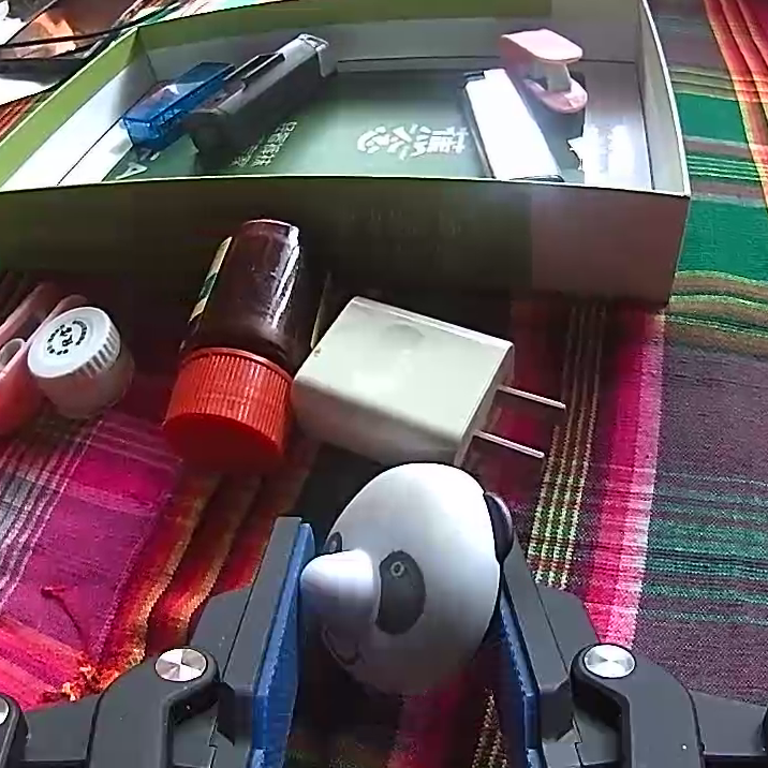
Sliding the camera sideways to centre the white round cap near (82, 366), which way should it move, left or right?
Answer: left
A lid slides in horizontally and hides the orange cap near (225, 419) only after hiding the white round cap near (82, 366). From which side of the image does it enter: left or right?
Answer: left
